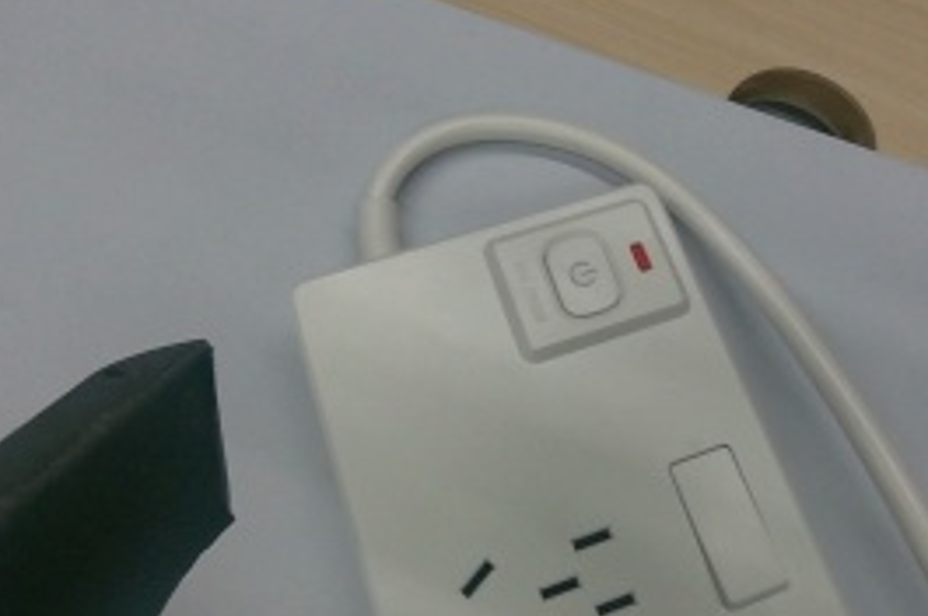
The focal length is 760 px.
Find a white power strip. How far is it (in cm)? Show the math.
Position in the image: (607, 600)
Endpoints: (367, 574), (771, 458)
Apparent size = √((771 − 367)² + (574 − 458)²) = 420 px
Real size ≈ 8.1 cm
Distance from the camera = focal length × real size ÷ apparent size = 760 × 8.1 ÷ 420 = 14.7 cm
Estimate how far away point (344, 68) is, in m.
0.207
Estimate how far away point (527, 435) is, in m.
0.151
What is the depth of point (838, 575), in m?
0.168
